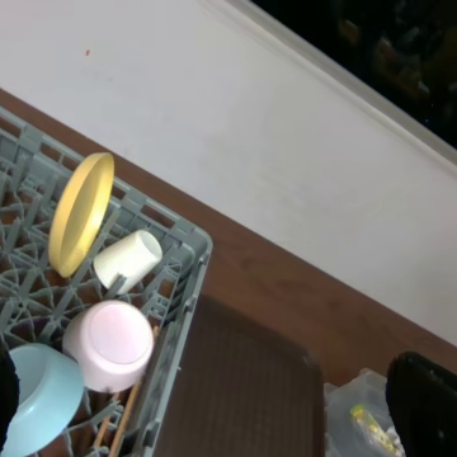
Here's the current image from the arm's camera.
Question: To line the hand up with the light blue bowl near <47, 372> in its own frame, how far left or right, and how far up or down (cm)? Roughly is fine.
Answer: It's 16 cm left and 25 cm down.

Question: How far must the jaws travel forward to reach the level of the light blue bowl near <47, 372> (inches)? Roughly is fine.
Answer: I'd say 10 in.

